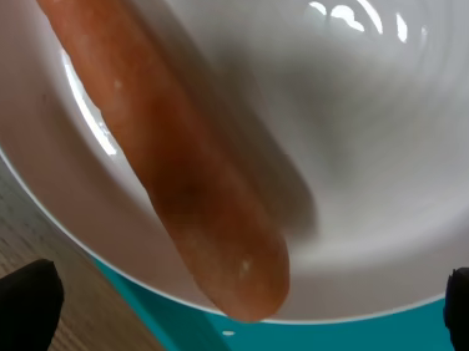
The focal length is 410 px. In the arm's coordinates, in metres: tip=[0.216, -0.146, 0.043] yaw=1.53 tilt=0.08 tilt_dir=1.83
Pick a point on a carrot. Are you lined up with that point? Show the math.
Carrot: pixel (207, 202)
Going straight down, the gripper lands at: (245, 229)
Offset right in the image ~ -0.011 m
Offset up in the image ~ 0.009 m
Image right, in the arm's axes = (cos(yaw), sin(yaw)) = (cos(1.53), sin(1.53)) = (0.041, 0.999)
Image up, in the arm's axes = (-sin(yaw), cos(yaw)) = (-0.999, 0.041)
Move = offset right * image right + offset up * image up = -0.011 * (0.041, 0.999) + 0.009 * (-0.999, 0.041) = (-0.009, -0.011) m
Goal = tip + move = (0.216, -0.146) + (-0.009, -0.011) = (0.207, -0.157) m
Length of the move = sqrt((-0.009)**2 + (-0.011)**2) = 0.014 m
Lined up (within 0.02 m)? 0.014 < 0.02, so yes
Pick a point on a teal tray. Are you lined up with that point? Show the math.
Teal tray: pixel (401, 337)
Going straight down, the gripper lands at: (245, 229)
Offset right in the image ~ 0.071 m
Offset up in the image ~ -0.085 m
Image right, in the arm's axes = (cos(yaw), sin(yaw)) = (cos(1.53), sin(1.53)) = (0.041, 0.999)
Image up, in the arm's axes = (-sin(yaw), cos(yaw)) = (-0.999, 0.041)
Move = offset right * image right + offset up * image up = 0.071 * (0.041, 0.999) + (-0.085) * (-0.999, 0.041) = (0.088, 0.067) m
Goal = tip + move = (0.216, -0.146) + (0.088, 0.067) = (0.304, -0.079) m
Length of the move = sqrt(0.088**2 + 0.067**2) = 0.111 m
Lined up (within 0.02 m)? 0.111 >= 0.02, so no
